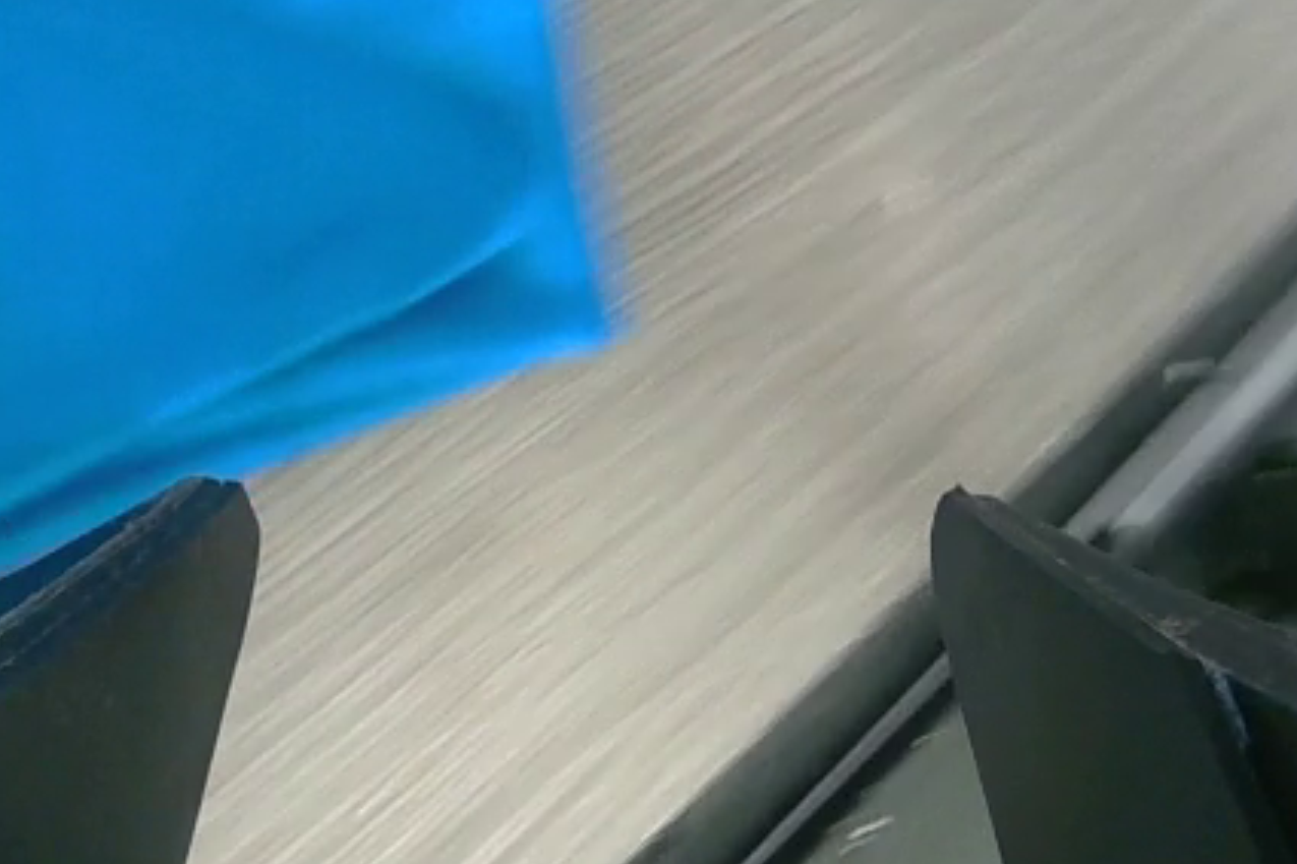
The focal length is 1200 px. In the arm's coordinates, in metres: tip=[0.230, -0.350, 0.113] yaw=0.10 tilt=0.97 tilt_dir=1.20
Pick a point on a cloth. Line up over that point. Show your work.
Cloth: at (105, 102)
Going straight down, the gripper lands at: (320, 451)
Error right in the picture ≈ -0.039 m
Error up in the picture ≈ 0.061 m
Picture right, in the arm's axes = (cos(yaw), sin(yaw)) = (cos(0.10), sin(0.10)) = (0.995, 0.100)
Picture up, in the arm's axes = (-sin(yaw), cos(yaw)) = (-0.100, 0.995)
Move = error right × picture right + error up × picture up = -0.039 × (0.995, 0.100) + 0.061 × (-0.100, 0.995) = (-0.045, 0.057) m
New position = tip + move = (0.230, -0.350) + (-0.045, 0.057) = (0.185, -0.293) m
Distance to move = √((-0.045)² + 0.057²) = 0.073 m
Lined up already (within 0.02 m)? 0.073 ≥ 0.02, so no
